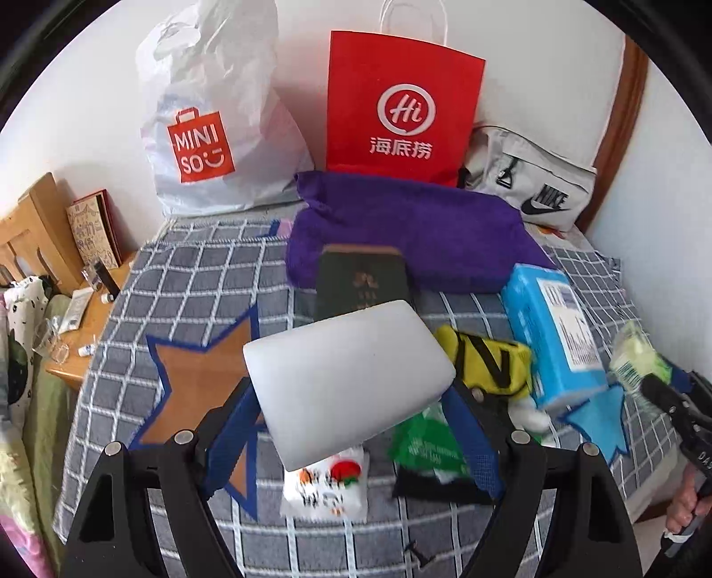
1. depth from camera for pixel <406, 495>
17.3cm from the camera.
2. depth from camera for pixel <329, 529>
15.4cm from the camera.
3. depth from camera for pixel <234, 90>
21.0cm from the camera.
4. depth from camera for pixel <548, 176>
37.1cm from the camera.
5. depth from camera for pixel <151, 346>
22.5cm from the camera.
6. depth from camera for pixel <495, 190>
41.1cm from the camera.
